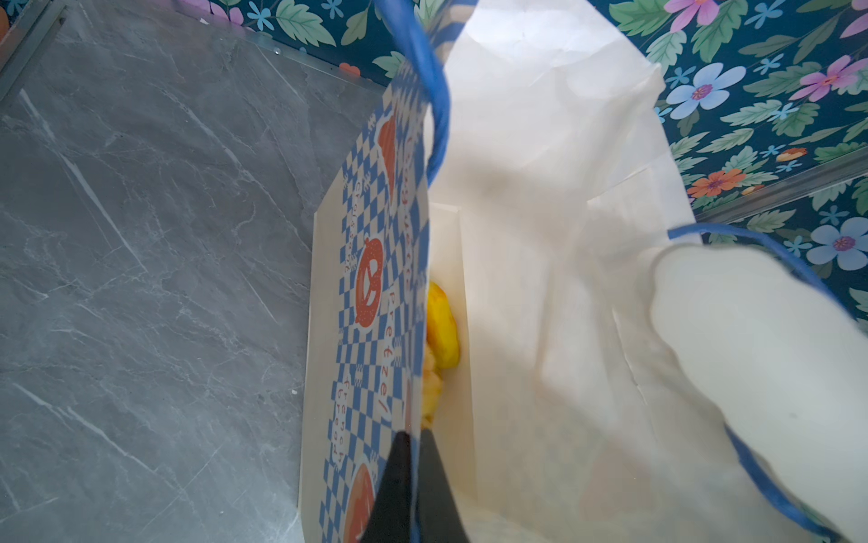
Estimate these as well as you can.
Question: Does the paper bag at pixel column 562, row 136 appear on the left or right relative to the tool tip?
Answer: right

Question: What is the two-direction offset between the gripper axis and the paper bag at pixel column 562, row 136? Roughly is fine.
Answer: right 4 in, up 3 in

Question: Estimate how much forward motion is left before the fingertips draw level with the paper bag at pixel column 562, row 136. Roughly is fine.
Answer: 6 in

